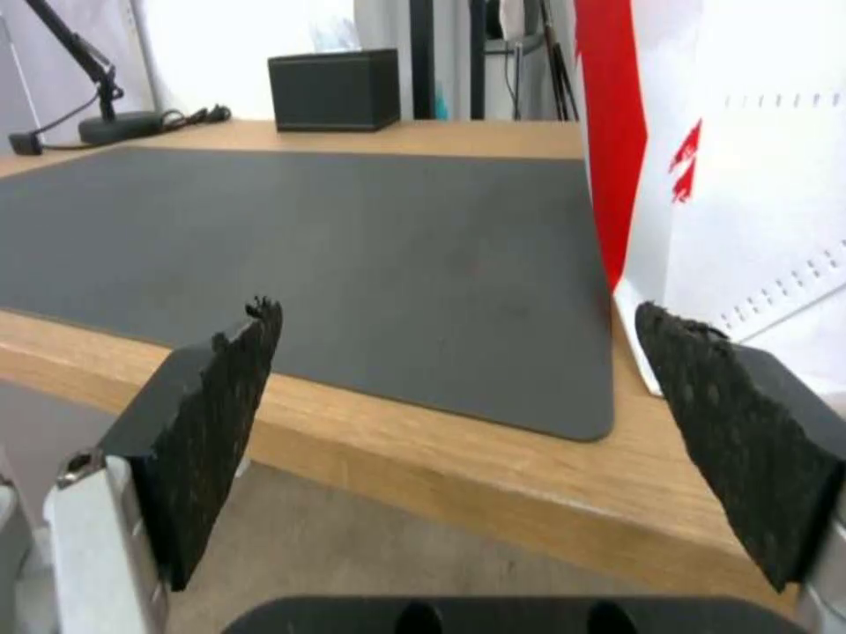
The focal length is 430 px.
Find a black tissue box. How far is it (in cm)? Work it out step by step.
Location: (324, 91)
Edges: (273, 96), (398, 88)
Size in pixels = √((398 − 273)² + (96 − 88)²) = 125 px
True size ≈ 22.9 cm
Depth = focal length × true size / size in pixels = 430 × 22.9 / 125 = 78.8 cm
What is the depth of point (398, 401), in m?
0.201
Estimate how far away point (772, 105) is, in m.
0.153
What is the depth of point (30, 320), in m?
0.277
